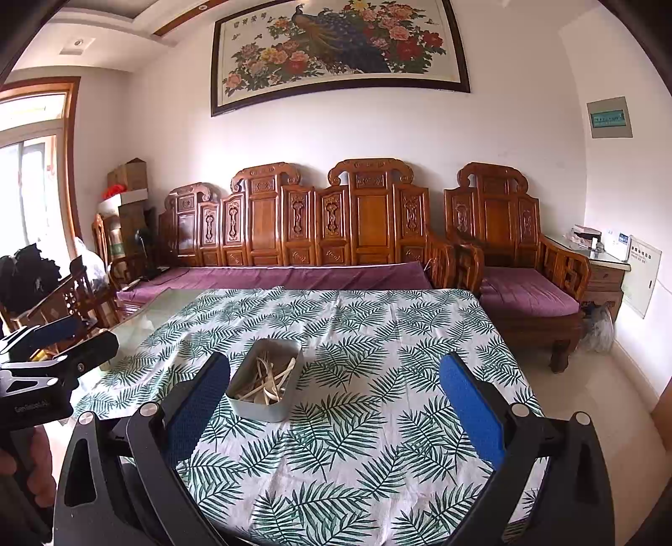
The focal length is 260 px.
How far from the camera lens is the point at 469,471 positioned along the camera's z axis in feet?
0.96

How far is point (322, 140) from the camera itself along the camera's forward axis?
1.47 meters

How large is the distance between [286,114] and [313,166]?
0.43m

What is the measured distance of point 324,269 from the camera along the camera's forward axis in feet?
4.96

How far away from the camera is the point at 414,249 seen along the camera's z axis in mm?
1502

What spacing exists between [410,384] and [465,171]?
1399mm

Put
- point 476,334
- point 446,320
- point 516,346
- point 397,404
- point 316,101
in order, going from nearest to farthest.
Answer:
point 397,404 < point 476,334 < point 446,320 < point 516,346 < point 316,101

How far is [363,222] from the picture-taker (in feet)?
5.04

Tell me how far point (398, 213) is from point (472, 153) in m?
0.66

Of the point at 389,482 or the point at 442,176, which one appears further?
the point at 442,176

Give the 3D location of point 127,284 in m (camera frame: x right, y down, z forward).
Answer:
(-1.558, 0.004, 1.490)

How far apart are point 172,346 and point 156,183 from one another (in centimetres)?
186.9

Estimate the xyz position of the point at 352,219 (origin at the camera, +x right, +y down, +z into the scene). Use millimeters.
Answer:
(105, -388, 1543)

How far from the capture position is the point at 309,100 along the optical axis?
1.38 meters

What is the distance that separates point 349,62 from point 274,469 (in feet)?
6.39

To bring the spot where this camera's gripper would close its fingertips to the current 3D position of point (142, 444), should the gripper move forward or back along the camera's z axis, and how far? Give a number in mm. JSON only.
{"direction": "back", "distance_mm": 79}

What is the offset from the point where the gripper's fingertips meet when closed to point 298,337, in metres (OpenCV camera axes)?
(-0.101, 0.114, 0.573)

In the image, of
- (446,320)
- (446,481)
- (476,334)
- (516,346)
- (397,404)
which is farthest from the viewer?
(516,346)

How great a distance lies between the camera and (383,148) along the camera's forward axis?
1.43 metres

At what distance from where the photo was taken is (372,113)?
1.35m

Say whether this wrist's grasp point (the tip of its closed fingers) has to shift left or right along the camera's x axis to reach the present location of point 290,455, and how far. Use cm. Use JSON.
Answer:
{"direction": "left", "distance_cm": 7.6}

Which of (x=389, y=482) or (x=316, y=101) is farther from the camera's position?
(x=316, y=101)

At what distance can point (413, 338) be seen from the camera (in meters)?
0.66

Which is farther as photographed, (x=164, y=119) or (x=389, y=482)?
(x=164, y=119)

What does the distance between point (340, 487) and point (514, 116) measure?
2051 mm

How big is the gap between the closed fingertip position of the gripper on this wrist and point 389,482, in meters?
0.33

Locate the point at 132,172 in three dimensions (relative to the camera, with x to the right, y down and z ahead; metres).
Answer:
(-1.756, -0.967, 1.581)
